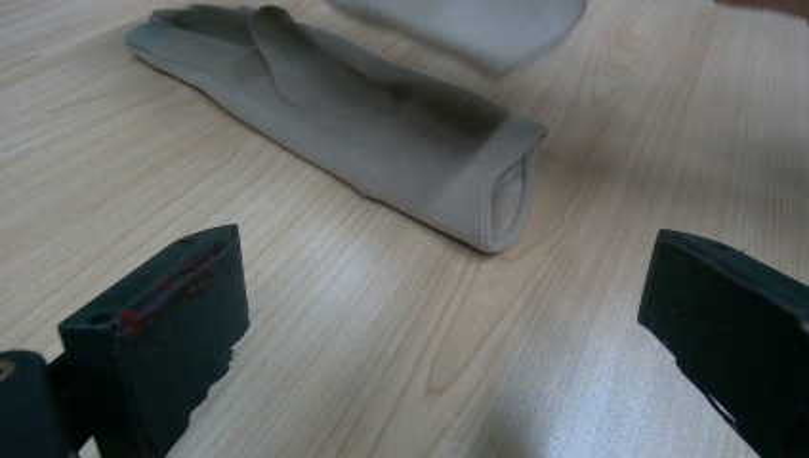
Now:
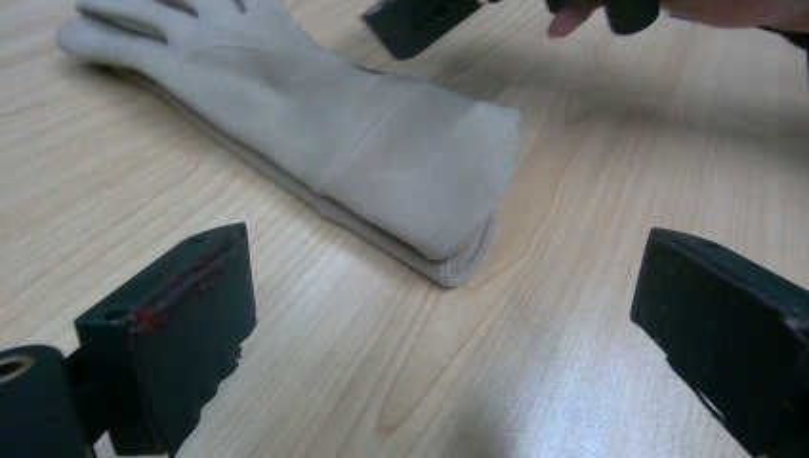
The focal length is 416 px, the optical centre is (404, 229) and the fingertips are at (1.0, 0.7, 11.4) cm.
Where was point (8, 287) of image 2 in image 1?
[70, 265]
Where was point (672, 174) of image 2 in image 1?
[703, 148]
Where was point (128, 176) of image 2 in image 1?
[173, 162]
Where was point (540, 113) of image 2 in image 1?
[567, 93]
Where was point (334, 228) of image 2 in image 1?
[374, 204]
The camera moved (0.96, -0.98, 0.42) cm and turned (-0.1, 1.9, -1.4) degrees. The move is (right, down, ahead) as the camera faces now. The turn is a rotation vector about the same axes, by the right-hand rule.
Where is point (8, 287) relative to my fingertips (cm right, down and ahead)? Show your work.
Match in image 1: (70, 265)
Lens distortion: small
Without the rotation = (70, 265) rotated by (0.1, -1.9, 1.4) degrees = (46, 257)
Shift in x = 46 - 8 = 38 px
Pixels from centre = 46 - 404 = -358 px
Depth = (focal length * move right - pixels from centre * move ahead) / shift = (416 * 0.96 - (-358) * 0.42) / 38 = (399.36 - (-150.36)) / 38 = 549.72 / 38 = 14.5 cm
Right of the camera: about -14.0 cm
Down from the camera: about 2.0 cm
Offset = (right, down, depth) - fingertips = (-14.0, 2.0, 14.5) - (1.0, 0.7, 11.4) = (-15.0, 1.3, 3.1) cm
Between the fingers? no
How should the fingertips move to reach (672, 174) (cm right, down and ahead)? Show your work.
Match in image 1: (703, 148)
Lens distortion: small
Without the rotation = (703, 148) rotated by (0.1, -1.9, 1.4) degrees = (684, 156)
Shift in y = 156 - 174 = -18 px
Pixels from centre = 156 - 229 = -73 px
Depth = (focal length * move down - pixels from centre * move ahead) / shift = (416 * (-0.98) - (-73) * 0.42) / (-18) = (-407.68 - (-30.66)) / (-18) = -377.02 / (-18) = 20.9 cm
Right of the camera = (x - centre x) * depth / focal length = (672 - 404) * 20.9 / 416 = 13.5 cm
Down from the camera = (y - centre y) * depth / focal length = (174 - 229) * 20.9 / 416 = -2.8 cm
Offset = (right, down, depth) - fingertips = (13.5, -2.8, 20.9) - (1.0, 0.7, 11.4) = (12.5, -3.5, 9.5) cm
Between the fingers? no
